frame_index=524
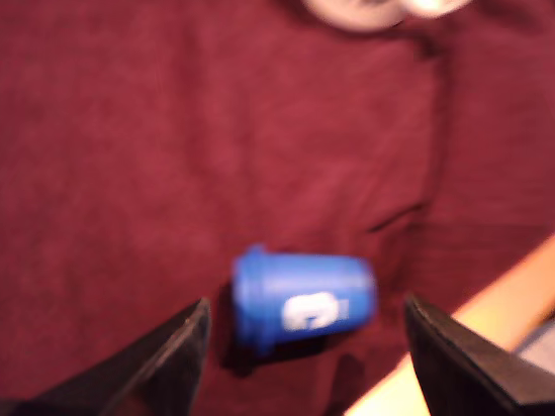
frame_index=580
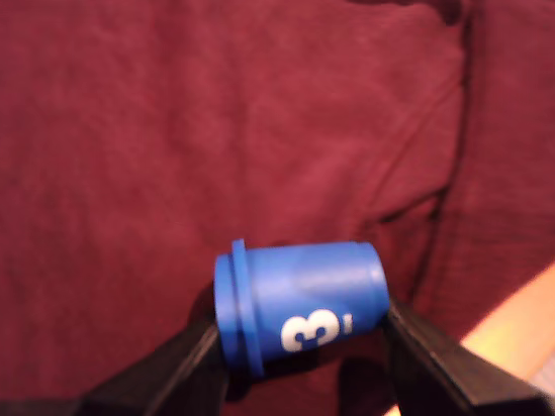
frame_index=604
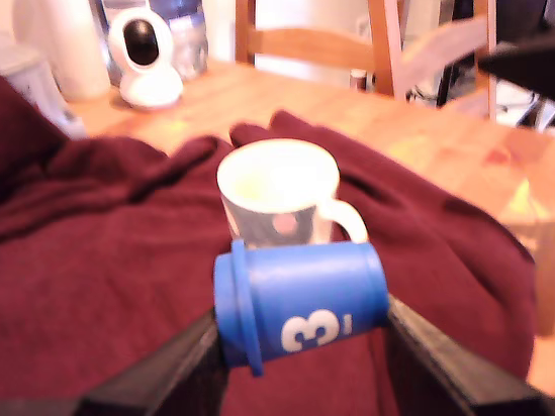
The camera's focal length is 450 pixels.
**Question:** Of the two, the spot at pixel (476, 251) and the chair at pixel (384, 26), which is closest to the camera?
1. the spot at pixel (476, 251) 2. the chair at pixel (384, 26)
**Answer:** 1

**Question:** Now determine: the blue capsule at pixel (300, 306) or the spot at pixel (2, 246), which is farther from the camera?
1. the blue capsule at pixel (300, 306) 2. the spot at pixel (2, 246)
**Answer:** 2

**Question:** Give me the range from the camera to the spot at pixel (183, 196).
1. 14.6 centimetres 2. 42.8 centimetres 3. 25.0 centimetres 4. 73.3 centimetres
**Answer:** 2

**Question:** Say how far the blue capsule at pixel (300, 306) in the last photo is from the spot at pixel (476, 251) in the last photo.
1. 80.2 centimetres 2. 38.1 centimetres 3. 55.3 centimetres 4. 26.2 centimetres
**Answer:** 4

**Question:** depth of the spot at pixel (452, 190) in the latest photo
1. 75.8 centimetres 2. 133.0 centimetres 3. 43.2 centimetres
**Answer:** 3

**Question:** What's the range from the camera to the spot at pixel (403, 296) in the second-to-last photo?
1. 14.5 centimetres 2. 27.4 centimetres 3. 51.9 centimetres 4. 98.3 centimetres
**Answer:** 1

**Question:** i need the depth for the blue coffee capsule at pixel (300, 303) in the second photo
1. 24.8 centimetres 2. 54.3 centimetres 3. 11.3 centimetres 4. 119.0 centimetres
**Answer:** 3

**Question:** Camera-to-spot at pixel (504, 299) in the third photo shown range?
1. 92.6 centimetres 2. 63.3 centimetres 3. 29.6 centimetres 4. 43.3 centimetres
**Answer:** 3

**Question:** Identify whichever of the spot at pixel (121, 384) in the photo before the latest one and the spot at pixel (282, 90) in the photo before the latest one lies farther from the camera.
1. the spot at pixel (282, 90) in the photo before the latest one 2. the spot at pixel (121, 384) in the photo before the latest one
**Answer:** 1

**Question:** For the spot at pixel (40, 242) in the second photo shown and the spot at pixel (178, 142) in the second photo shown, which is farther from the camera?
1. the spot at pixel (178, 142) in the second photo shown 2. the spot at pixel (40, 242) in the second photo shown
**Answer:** 1

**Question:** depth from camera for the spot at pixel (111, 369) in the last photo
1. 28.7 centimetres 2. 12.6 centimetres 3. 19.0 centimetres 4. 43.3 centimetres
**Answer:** 1

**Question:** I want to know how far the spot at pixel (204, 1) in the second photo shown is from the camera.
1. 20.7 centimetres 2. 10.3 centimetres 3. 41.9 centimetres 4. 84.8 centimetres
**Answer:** 1

